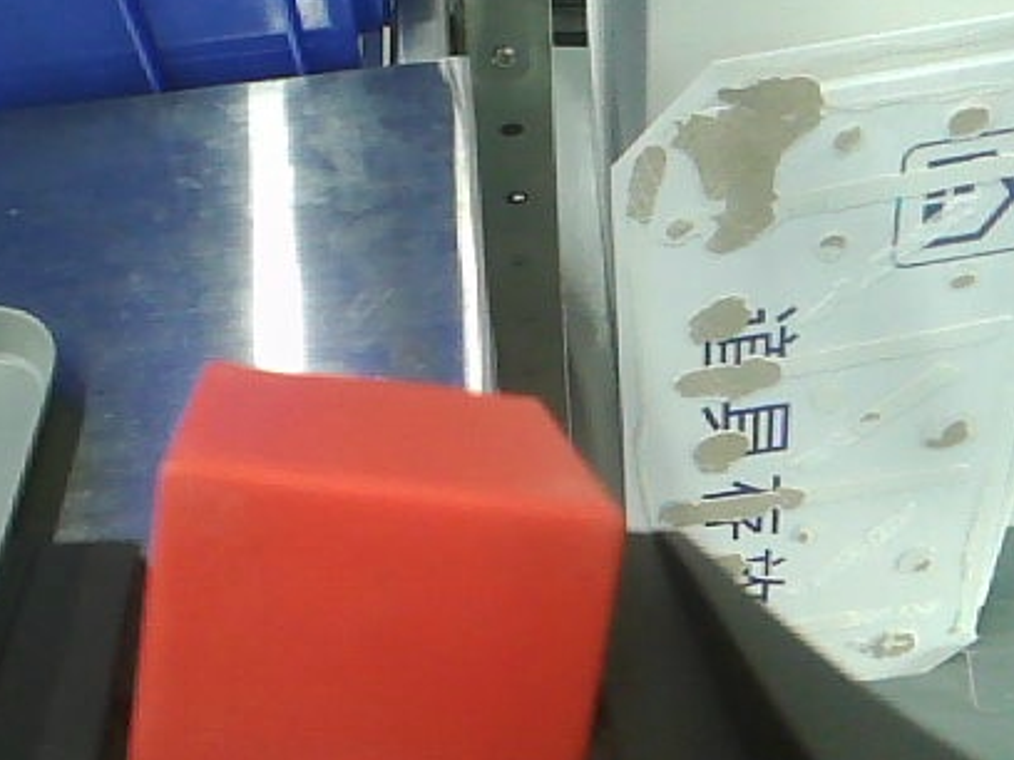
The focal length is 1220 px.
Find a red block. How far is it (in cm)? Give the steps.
Position in the image: (383, 557)
Opposite edges: (146, 622), (601, 669)
Size in the image = √((601 - 146)² + (669 - 622)²) = 457 px
True size ≈ 3.6 cm
Distance = focal length · true size / size in the image = 1220 · 3.6 / 457 = 9.6 cm
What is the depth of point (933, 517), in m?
1.019
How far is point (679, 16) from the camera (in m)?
0.764
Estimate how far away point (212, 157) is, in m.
0.497
